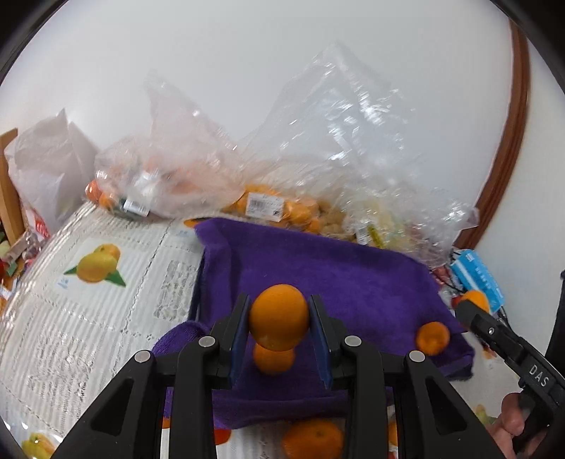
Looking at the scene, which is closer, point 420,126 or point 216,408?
point 216,408

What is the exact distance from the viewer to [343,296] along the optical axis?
25.7 cm

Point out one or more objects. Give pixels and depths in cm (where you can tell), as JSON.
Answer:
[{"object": "tabletop", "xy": [88, 318]}, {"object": "purple towel", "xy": [335, 268], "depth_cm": 29.4}]

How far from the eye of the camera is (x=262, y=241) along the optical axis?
10.56 inches

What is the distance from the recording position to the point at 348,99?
17.2cm

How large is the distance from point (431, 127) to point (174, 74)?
553mm

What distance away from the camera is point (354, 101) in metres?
0.174

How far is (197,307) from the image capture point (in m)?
0.167

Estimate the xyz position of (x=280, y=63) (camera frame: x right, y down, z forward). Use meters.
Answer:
(0.002, -0.324, 0.285)

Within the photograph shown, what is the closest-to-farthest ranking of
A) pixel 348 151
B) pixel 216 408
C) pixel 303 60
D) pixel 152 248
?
pixel 216 408
pixel 348 151
pixel 152 248
pixel 303 60

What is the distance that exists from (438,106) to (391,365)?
55.4 cm

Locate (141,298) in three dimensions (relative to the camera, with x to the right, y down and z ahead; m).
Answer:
(-0.135, 0.052, 0.178)

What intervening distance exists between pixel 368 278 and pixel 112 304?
1.066 feet

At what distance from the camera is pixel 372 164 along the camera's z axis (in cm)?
17.5

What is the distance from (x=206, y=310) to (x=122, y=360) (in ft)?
0.299

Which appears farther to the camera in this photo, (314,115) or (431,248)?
(431,248)

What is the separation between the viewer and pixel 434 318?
9.65 inches

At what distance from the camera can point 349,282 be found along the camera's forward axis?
281 mm
